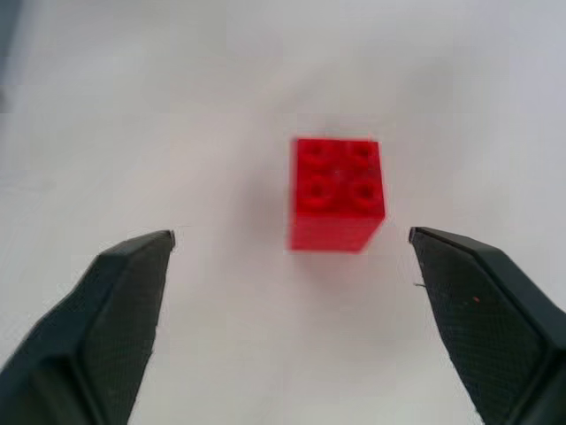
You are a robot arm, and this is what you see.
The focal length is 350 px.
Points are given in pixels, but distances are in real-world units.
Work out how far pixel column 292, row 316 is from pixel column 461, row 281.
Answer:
79 mm.
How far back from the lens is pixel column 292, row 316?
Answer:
143 mm.
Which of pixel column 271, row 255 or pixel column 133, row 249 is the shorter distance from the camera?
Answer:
Pixel column 133, row 249.
